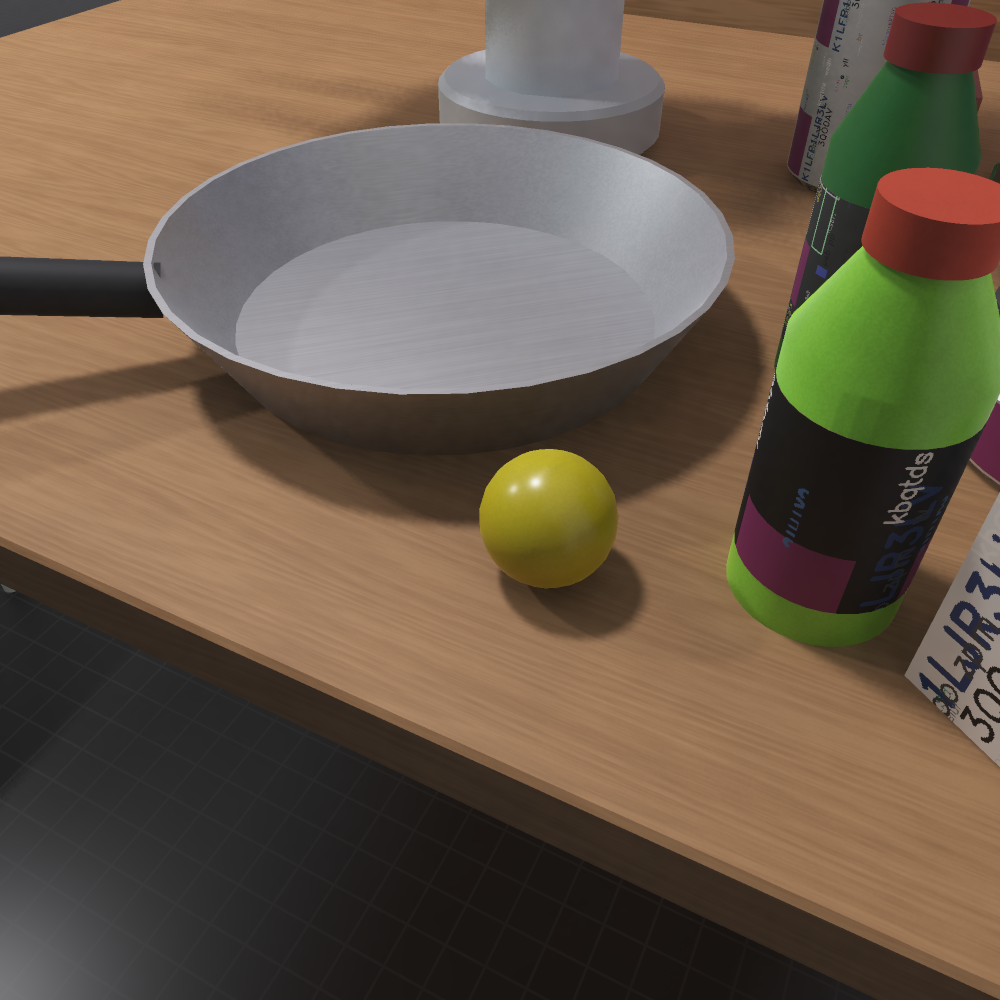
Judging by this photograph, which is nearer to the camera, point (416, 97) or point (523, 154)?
point (523, 154)

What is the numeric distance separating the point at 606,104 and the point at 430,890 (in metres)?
0.885

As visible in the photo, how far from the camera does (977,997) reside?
0.642ft

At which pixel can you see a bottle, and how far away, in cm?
(873, 413), 20.6 cm

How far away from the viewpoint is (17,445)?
1.084ft

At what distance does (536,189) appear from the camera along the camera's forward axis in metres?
0.452

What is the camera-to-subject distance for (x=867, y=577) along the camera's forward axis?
240 mm

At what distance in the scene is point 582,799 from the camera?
0.225 metres

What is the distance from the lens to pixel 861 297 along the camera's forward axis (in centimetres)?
20.4

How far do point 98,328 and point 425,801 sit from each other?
2.853 ft

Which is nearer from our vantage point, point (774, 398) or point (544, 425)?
point (774, 398)

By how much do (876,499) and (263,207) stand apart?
32.1 cm

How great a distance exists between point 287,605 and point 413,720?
5.9 centimetres

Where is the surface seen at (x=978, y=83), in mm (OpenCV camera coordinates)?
(282, -246, 517)

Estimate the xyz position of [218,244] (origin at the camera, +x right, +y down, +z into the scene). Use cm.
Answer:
(-12.7, -11.5, 39.6)

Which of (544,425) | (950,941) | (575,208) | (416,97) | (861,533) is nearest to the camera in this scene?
(950,941)

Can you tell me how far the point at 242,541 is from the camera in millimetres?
293

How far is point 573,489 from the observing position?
0.252 meters
